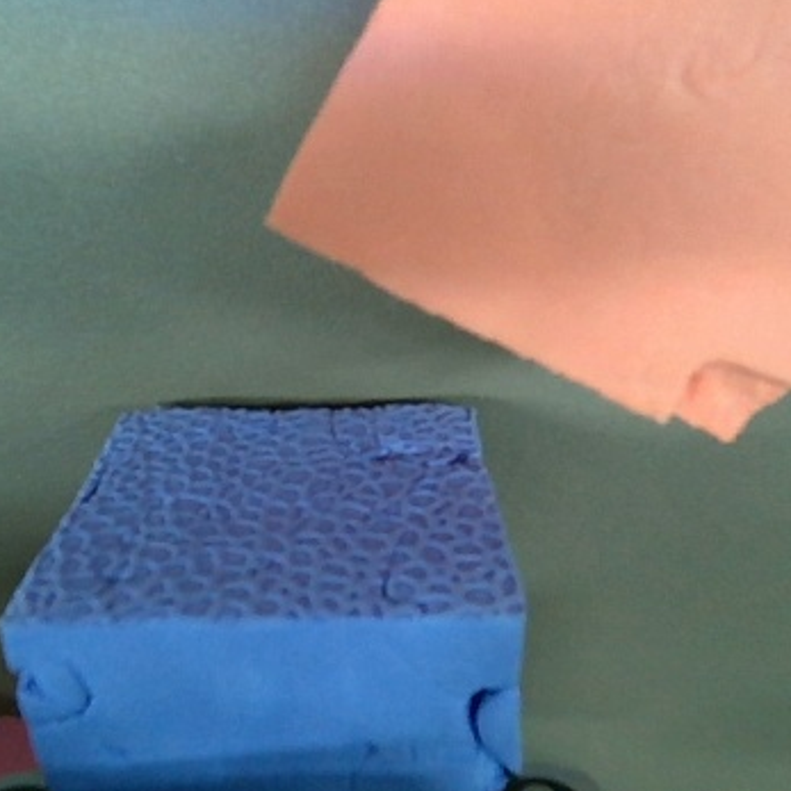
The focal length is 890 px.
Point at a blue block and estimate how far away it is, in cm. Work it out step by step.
Pixel: (265, 628)
Edges: (12, 669), (518, 669)
Size in pixels = 518 − 12 = 506 px
Real size ≈ 5.8 cm
Depth = focal length × real size / size in pixels = 890 × 5.8 / 506 = 10.2 cm
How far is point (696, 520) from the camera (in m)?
0.16
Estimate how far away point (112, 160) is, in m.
0.14
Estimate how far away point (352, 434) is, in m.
0.14
